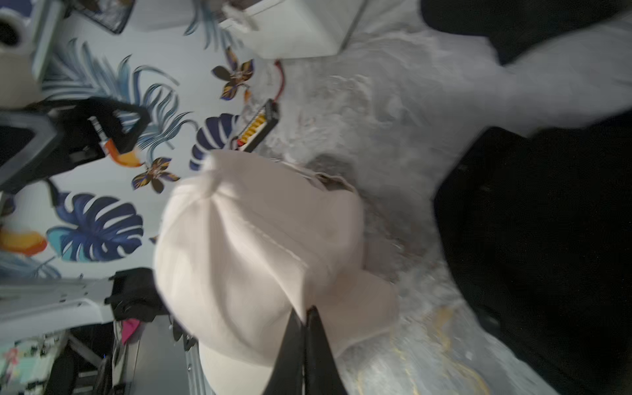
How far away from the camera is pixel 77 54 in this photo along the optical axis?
46.5cm

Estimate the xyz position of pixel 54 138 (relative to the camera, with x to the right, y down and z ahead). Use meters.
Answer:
(-0.223, -0.045, 0.195)

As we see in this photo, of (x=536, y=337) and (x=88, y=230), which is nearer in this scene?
(x=536, y=337)

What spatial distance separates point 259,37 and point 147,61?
28.8cm

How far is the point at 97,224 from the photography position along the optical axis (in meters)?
0.622

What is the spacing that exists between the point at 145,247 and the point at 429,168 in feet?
2.759

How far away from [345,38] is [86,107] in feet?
1.255

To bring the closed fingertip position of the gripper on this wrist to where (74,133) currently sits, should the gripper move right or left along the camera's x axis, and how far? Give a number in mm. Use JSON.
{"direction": "left", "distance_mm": 271}

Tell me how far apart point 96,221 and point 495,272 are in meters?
0.852

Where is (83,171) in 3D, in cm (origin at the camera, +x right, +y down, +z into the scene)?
(-55.9, -5.2, 55.5)

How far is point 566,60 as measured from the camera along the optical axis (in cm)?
17.8

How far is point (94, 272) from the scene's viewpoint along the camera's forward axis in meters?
0.676

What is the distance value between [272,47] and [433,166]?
42.5 centimetres

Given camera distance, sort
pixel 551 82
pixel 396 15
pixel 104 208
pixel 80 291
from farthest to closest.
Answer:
pixel 104 208 → pixel 80 291 → pixel 396 15 → pixel 551 82

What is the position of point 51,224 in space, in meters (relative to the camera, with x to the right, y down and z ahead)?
(-0.657, 0.077, 0.569)

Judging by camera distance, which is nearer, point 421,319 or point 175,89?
point 421,319

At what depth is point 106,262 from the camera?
2.232ft

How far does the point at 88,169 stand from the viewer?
0.557 meters

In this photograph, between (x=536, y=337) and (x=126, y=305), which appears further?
(x=126, y=305)

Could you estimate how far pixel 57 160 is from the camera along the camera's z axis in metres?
0.230

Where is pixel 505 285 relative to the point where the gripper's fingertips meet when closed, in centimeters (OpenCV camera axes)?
(11.2, -0.2, 3.0)

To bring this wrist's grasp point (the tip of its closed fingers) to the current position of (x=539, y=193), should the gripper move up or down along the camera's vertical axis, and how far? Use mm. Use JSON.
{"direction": "up", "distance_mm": 51}

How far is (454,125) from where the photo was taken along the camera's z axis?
0.735 feet

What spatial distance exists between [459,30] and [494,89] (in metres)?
0.082

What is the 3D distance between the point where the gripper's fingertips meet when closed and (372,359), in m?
0.169

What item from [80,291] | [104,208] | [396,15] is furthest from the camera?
[104,208]

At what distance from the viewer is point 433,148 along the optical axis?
232mm
